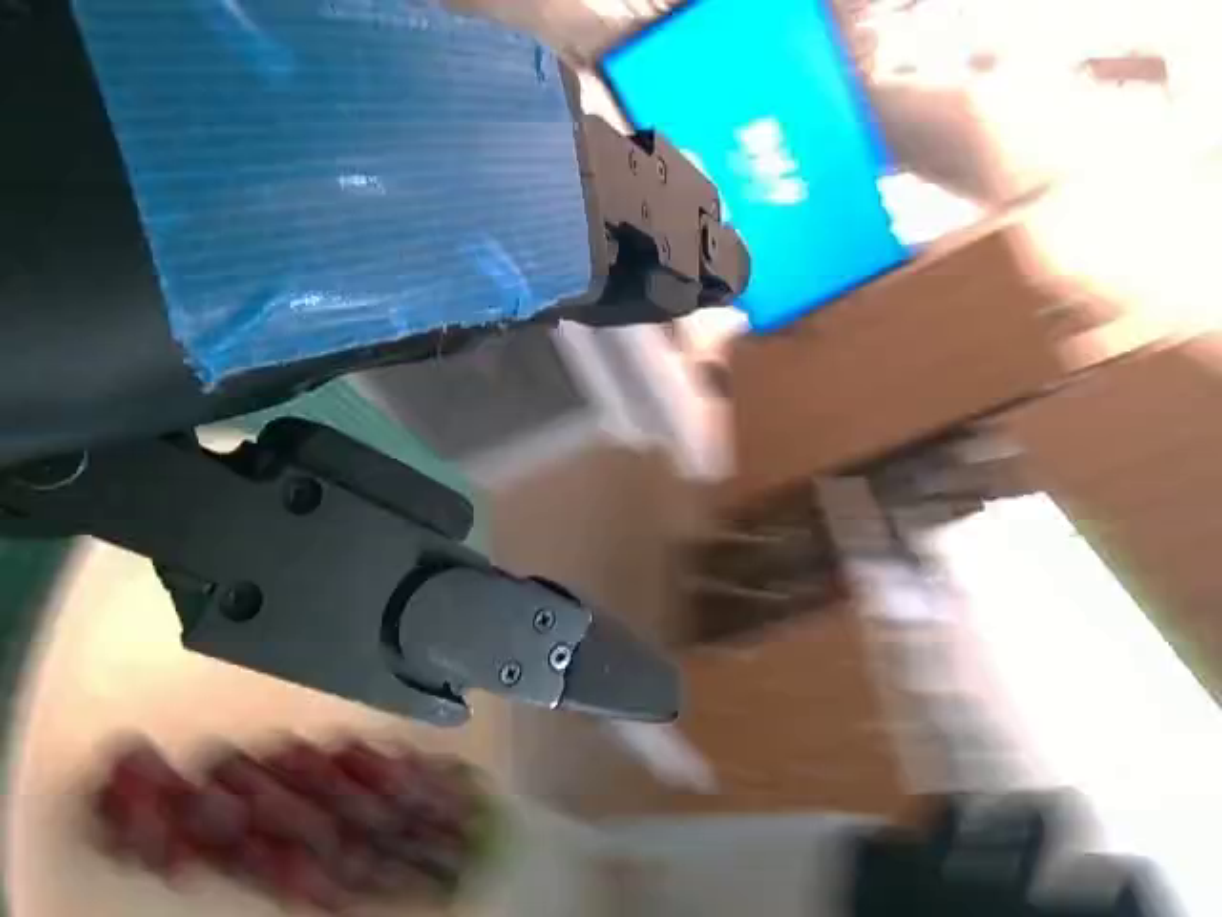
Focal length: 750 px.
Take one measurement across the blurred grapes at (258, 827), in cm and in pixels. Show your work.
Actual span ≈ 16.4 cm
Endpoints: (102, 827), (478, 827)
Span in the image = 478 − 102 = 376 px
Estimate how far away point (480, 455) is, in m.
1.743
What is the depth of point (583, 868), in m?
0.968
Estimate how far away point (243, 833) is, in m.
0.282
